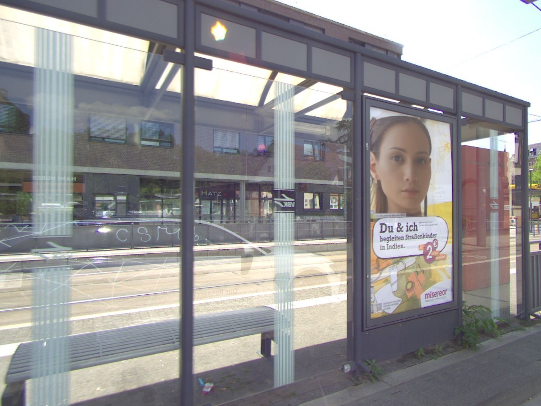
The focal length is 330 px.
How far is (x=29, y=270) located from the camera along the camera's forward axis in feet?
28.9

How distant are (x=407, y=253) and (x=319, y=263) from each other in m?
7.07

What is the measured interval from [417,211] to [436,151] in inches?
25.1

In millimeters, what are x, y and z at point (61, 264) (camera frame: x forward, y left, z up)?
(9302, 5754, -1617)

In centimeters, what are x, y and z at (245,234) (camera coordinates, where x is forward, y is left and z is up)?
(1435, 106, -132)

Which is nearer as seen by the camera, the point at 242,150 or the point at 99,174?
the point at 99,174

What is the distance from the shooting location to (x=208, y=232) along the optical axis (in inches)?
534

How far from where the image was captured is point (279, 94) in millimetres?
2377

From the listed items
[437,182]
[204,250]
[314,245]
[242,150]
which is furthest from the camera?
[242,150]

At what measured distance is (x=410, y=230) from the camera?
305cm

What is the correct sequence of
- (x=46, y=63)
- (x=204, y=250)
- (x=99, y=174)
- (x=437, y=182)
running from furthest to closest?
(x=99, y=174) > (x=204, y=250) > (x=437, y=182) > (x=46, y=63)

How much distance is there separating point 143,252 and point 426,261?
8.99 metres

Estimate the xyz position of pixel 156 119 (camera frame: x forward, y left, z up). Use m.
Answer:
(3.68, 1.25, 0.88)

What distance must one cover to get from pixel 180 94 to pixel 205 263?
868 centimetres

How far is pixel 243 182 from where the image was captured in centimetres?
2519

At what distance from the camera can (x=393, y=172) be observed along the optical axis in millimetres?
2928

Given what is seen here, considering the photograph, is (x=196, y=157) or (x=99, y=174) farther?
(x=196, y=157)

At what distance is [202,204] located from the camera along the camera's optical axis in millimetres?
25568

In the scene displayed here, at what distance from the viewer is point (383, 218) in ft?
9.40

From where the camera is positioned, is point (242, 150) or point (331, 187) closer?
point (242, 150)

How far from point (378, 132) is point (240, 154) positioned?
22.2 meters

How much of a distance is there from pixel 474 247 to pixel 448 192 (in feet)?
2.71

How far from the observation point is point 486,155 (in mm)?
3720
